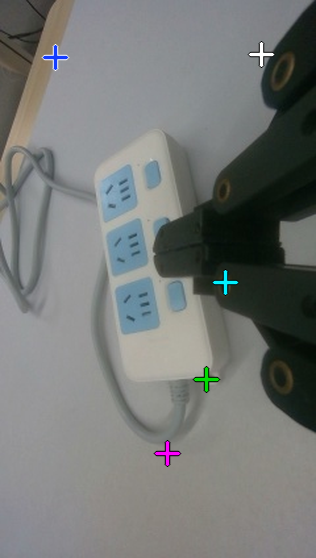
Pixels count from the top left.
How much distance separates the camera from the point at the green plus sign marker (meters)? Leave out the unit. 0.190
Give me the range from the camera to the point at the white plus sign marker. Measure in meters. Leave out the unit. 0.184
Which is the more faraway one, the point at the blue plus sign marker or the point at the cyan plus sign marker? point at the blue plus sign marker
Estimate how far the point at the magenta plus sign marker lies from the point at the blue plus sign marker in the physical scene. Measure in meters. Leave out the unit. 0.421
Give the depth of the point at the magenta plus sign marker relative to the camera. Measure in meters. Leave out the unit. 0.210
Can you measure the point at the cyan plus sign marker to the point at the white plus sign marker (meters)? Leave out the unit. 0.190
